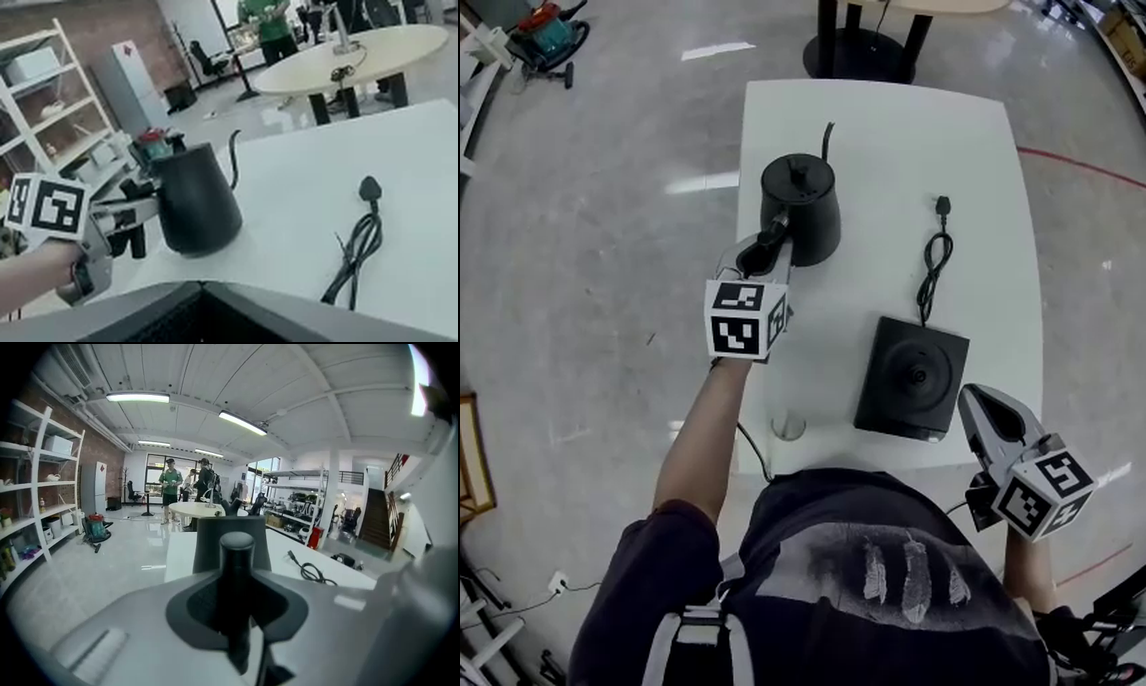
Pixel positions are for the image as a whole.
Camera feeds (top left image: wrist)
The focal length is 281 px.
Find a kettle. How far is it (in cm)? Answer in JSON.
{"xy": [198, 196], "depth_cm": 41.2}
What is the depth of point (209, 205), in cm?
41.8
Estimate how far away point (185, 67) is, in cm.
605.6
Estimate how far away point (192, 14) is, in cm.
542.3
